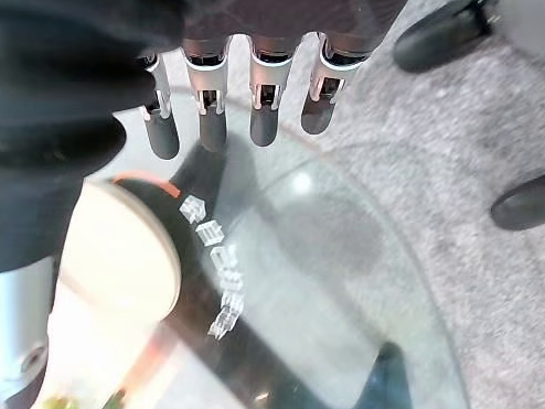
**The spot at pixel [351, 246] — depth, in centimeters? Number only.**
75.1

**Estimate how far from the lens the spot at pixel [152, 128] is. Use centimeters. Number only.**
14.7

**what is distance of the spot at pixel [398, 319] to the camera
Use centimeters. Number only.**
78.6

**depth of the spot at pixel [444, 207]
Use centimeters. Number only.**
66.5

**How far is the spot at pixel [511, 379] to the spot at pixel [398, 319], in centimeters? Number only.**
24.2

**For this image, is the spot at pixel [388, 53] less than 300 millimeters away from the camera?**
No

